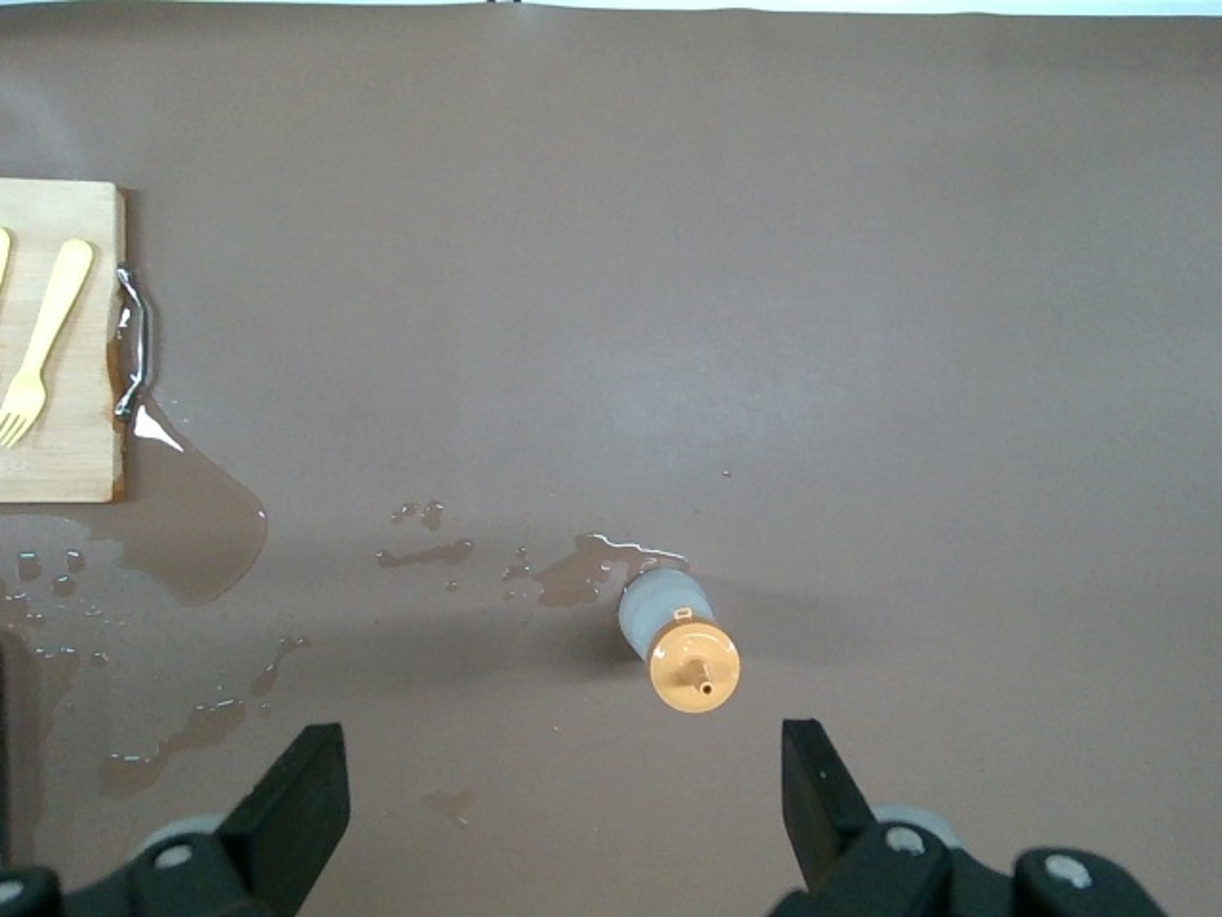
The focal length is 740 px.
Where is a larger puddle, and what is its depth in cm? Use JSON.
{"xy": [201, 526], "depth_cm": 56.5}
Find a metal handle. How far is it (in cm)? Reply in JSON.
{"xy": [142, 341], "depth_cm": 55.7}
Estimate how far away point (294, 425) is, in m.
0.570
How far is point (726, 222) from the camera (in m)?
0.589
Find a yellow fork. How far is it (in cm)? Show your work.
Location: (44, 339)
Edge pixels: (7, 448), (86, 241)
Size in pixels = √((86 - 7)² + (448 - 241)²) = 222 px
Physical size ≈ 16.3 cm
Distance = focal length × physical size / size in pixels = 740 × 16.3 / 222 = 54.3 cm
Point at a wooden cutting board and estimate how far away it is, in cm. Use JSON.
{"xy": [60, 402], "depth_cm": 54.1}
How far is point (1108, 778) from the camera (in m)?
0.610
